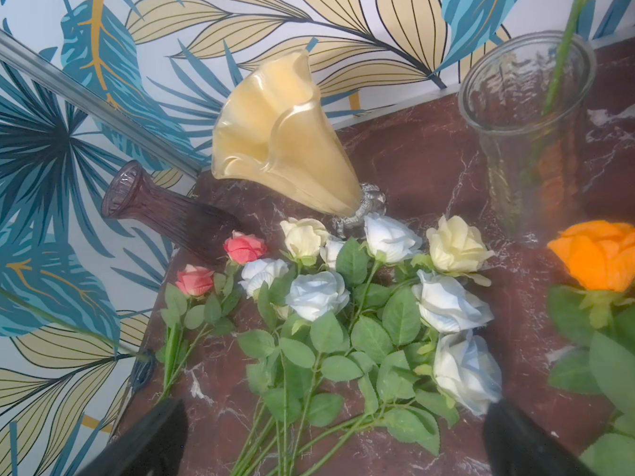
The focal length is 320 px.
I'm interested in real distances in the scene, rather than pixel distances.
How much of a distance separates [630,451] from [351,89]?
1.780ft

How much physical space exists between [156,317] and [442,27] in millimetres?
743

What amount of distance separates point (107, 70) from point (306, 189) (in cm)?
54.0

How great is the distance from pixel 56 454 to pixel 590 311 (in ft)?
2.943

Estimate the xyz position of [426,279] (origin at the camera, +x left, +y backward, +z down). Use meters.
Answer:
(-0.118, -0.339, 0.041)

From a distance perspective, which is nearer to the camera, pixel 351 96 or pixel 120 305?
pixel 351 96

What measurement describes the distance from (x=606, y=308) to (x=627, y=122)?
0.210m

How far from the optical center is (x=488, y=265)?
1.179ft

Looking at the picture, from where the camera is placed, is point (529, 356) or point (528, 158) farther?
point (529, 356)

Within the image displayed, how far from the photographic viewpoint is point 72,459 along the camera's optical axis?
0.664 m

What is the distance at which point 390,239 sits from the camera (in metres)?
0.375

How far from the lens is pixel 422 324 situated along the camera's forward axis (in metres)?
0.342

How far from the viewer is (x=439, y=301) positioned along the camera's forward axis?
31.6 centimetres

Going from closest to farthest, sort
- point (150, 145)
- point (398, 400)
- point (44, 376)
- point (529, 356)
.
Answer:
1. point (529, 356)
2. point (398, 400)
3. point (44, 376)
4. point (150, 145)

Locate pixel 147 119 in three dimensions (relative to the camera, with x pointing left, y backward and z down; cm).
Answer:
(39.1, -75.2, -25.5)

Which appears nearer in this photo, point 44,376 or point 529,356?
point 529,356

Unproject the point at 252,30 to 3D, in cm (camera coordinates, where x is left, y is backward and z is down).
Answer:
(10.0, -49.9, -30.2)

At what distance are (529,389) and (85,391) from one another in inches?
31.57

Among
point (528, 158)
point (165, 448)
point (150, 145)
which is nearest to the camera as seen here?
point (165, 448)

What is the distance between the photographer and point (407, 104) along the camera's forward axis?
0.531 m

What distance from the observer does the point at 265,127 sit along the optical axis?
389mm

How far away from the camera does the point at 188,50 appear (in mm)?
555

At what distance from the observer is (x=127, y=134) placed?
2.513ft
